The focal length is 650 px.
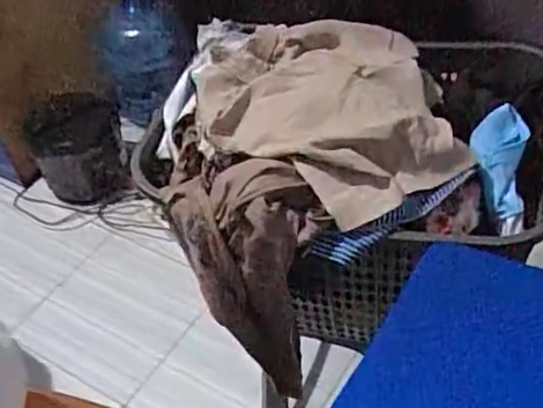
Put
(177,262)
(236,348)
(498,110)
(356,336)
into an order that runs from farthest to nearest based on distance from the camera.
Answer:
(177,262), (236,348), (356,336), (498,110)

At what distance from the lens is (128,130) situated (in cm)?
224.5

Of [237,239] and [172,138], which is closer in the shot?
[237,239]

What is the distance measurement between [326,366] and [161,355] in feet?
1.394

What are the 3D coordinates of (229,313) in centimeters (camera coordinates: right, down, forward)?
(-5.7, 14.9, 88.6)

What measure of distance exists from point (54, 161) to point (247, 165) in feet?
4.402

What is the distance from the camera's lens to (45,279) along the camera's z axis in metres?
1.804

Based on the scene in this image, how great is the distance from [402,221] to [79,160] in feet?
4.613

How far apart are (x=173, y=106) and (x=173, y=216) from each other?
0.185 m

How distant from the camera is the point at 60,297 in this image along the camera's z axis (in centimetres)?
176.5

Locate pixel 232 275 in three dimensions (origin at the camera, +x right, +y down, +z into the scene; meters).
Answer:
(-0.049, 0.092, 0.839)

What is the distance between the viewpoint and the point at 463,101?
38.44 inches

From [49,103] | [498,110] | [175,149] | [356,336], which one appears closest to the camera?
[498,110]

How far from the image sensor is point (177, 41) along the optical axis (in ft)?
5.761

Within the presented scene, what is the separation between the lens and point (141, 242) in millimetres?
1932

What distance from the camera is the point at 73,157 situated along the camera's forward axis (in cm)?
197.9

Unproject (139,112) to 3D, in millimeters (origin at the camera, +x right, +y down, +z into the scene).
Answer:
(-435, -300, 2181)

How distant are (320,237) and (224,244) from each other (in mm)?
119

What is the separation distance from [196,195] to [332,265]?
19.2 centimetres

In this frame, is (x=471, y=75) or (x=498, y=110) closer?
(x=498, y=110)

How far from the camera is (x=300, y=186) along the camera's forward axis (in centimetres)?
77.6

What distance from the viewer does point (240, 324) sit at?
2.930ft

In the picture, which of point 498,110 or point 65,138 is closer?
point 498,110
